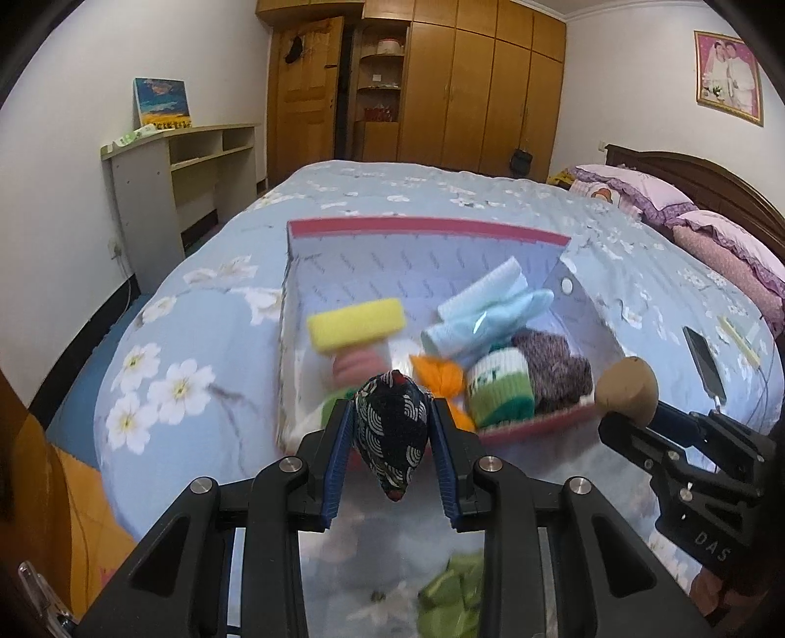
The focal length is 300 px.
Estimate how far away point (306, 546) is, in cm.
14.2
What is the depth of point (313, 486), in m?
0.072
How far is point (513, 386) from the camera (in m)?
0.182
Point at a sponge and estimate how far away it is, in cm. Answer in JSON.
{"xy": [374, 320], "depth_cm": 21.2}
